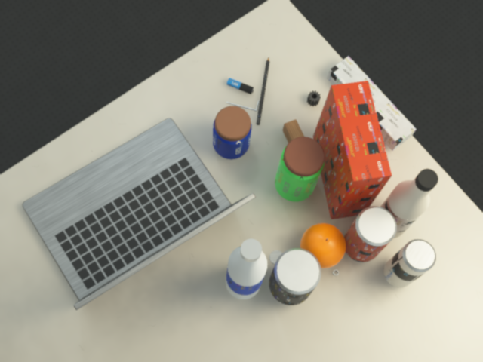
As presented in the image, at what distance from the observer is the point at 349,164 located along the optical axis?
107.6 centimetres

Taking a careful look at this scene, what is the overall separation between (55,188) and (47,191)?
0.049 feet

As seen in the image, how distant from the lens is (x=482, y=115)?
2.380 m

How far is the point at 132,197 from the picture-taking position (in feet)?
4.075

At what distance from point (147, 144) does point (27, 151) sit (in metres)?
1.110

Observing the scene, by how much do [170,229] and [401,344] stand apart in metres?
0.434

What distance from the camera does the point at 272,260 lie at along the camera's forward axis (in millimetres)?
1227

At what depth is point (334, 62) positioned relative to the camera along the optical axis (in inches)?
53.70

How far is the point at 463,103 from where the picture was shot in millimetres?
2390

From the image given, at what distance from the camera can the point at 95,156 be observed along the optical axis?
50.32 inches

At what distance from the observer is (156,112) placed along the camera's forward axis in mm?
1312

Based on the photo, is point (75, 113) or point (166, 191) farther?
point (75, 113)

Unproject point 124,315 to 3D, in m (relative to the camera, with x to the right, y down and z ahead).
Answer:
(-0.195, 0.224, 1.187)

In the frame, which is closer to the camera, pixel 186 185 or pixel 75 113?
pixel 186 185

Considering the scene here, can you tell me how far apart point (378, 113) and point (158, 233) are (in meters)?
0.449

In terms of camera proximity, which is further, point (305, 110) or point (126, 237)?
point (305, 110)

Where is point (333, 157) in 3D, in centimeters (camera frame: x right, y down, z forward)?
(15.1, -3.9, 117.2)
